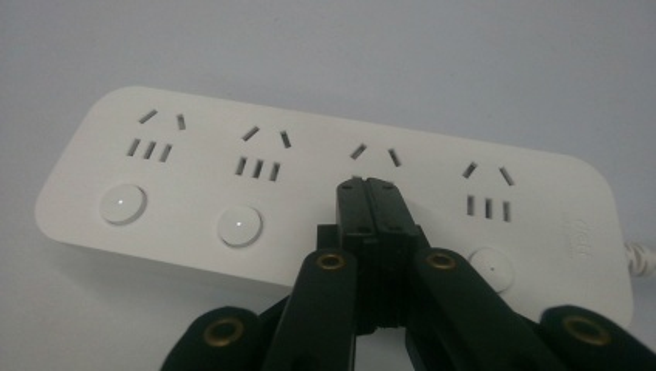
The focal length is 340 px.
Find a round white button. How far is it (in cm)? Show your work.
Pixel: (124, 200)
Opposite edges: (101, 204), (146, 204)
Apparent size = 146 − 101 = 45 px
Actual size ≈ 1.5 cm
Depth = focal length × actual size ÷ apparent size = 340 × 1.5 ÷ 45 = 11.3 cm
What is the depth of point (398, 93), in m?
0.177
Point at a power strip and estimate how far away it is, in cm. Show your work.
Pixel: (194, 180)
Opposite edges: (59, 161), (623, 251)
Apparent size = √((623 − 59)² + (251 − 161)²) = 571 px
Actual size ≈ 20.0 cm
Depth = focal length × actual size ÷ apparent size = 340 × 20.0 ÷ 571 = 11.9 cm
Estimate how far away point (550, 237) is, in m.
0.114
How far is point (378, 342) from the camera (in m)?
0.120
